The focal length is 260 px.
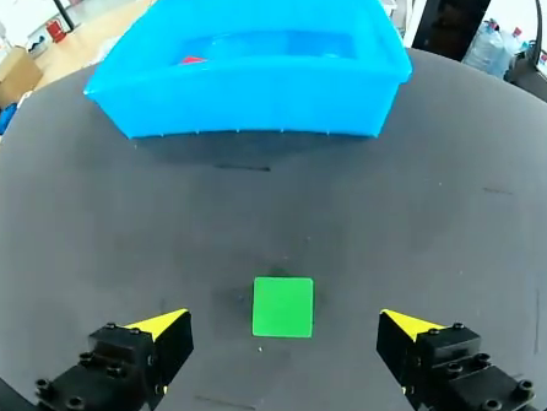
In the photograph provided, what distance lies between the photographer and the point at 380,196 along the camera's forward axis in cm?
16.2

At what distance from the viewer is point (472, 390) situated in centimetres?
4.0

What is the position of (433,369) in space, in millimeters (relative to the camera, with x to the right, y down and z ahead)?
(49, 51, 57)

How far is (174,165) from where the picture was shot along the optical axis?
18.7 centimetres

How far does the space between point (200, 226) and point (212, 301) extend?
0.161 feet

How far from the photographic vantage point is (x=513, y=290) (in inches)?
4.86

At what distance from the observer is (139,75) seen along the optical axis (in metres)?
0.136

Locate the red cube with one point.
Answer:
[190, 60]

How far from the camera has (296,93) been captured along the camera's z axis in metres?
0.152

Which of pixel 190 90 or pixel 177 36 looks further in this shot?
pixel 177 36

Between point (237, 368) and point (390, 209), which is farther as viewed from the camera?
point (390, 209)

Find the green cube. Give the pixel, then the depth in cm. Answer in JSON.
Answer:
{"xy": [283, 307], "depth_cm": 11.6}

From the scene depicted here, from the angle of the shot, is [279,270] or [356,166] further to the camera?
[356,166]

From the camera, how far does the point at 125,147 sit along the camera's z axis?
201mm

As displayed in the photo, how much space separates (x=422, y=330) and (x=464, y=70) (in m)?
0.298

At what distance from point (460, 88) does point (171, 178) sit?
0.288 metres

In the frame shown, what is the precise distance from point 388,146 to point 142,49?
0.805 ft

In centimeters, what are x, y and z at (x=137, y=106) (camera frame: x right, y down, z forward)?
(-10.1, -7.5, 16.4)

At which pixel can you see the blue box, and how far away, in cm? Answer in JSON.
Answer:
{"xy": [243, 103], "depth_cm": 16.4}

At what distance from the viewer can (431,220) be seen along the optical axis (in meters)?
0.152
